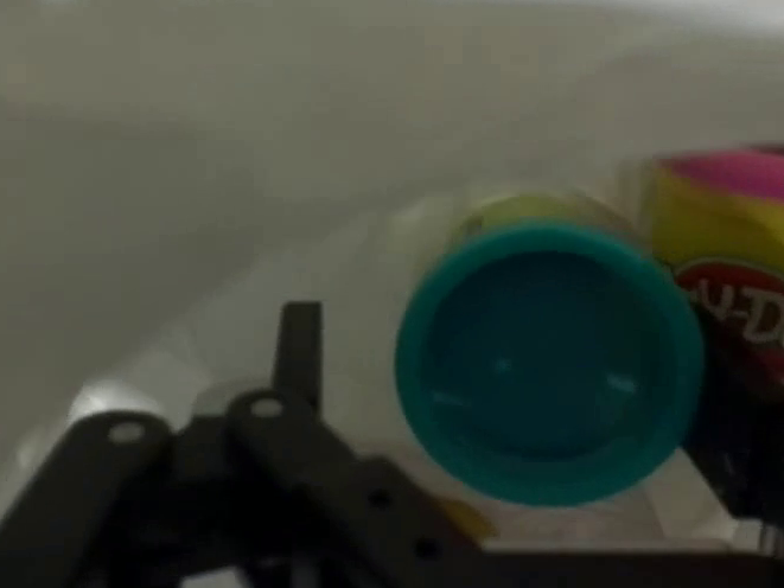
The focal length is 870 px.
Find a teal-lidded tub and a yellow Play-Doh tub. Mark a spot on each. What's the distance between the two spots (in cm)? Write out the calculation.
Teal-lidded tub: pixel (549, 366), depth ≈ 16.1 cm
Yellow Play-Doh tub: pixel (766, 272), depth ≈ 15.7 cm
Difference across the image ≈ 4.2 cm
Depth difference = 16.1 − 15.7 = 0.4 cm
Total distance = √(difference across the image² + depth difference²) = √(4.2² + 0.4²) = 4.2 cm
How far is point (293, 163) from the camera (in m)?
0.200
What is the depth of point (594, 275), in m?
0.158
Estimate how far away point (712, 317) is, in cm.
15.4
